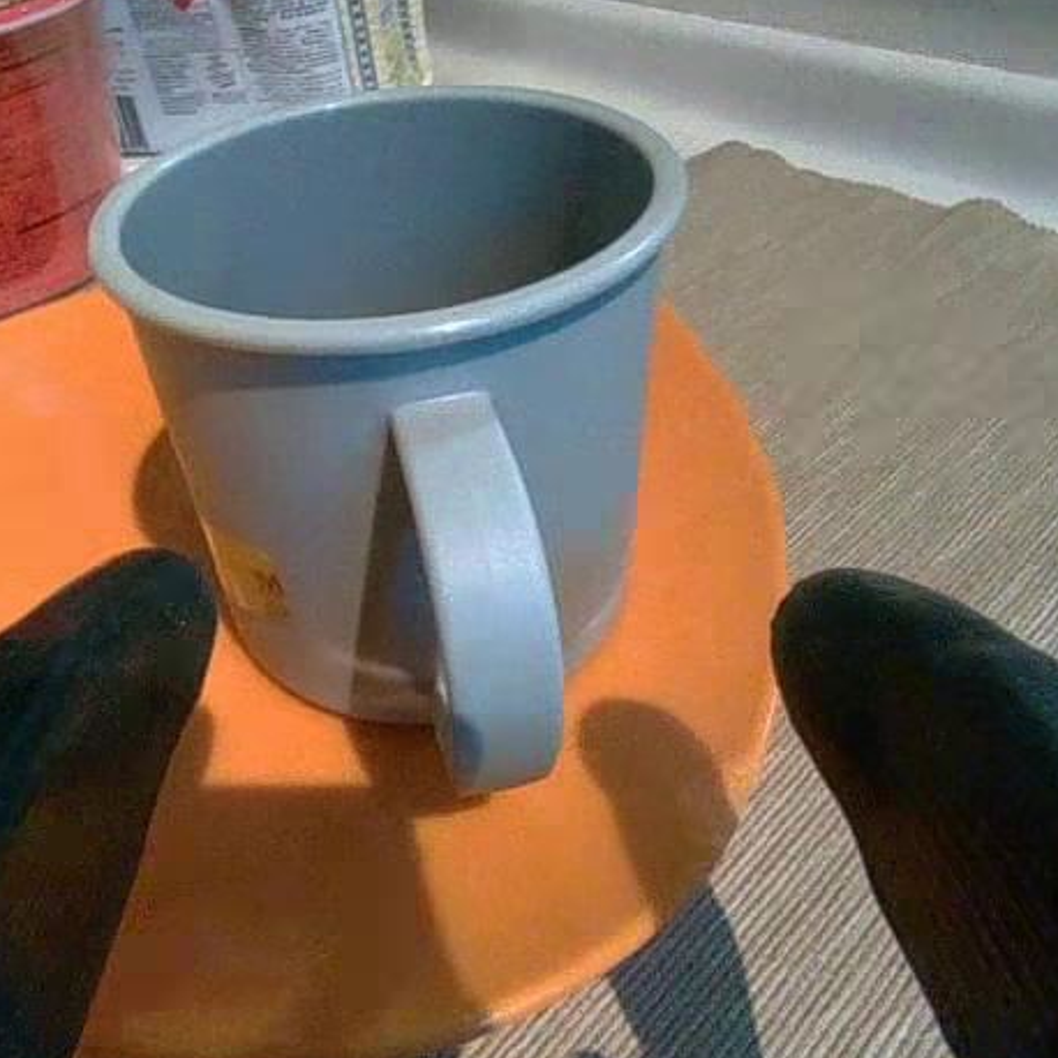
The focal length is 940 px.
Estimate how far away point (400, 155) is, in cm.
16.2
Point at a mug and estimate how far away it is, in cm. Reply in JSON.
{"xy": [396, 391], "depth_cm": 10.7}
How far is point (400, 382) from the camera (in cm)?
10.6
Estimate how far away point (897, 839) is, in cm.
7.9
